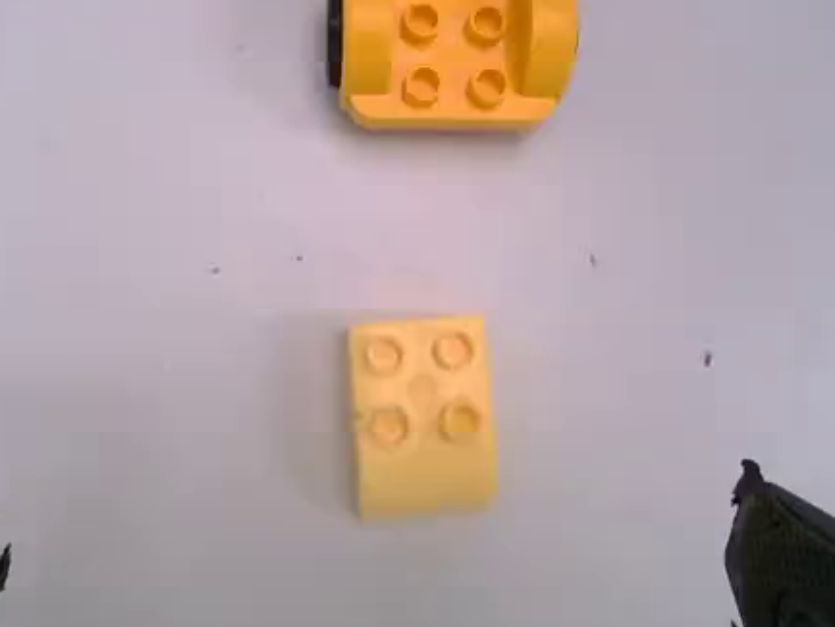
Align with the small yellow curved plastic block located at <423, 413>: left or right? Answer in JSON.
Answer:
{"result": "right"}
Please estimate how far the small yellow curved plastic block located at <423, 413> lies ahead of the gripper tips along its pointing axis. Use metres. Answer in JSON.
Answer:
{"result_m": 0.069}
